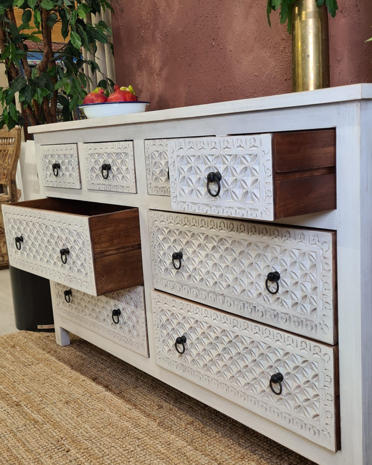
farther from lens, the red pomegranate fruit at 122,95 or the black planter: black planter
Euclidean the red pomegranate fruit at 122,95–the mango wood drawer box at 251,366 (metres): 1.1
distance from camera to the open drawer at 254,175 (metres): 2.0
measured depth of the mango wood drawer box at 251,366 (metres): 2.2
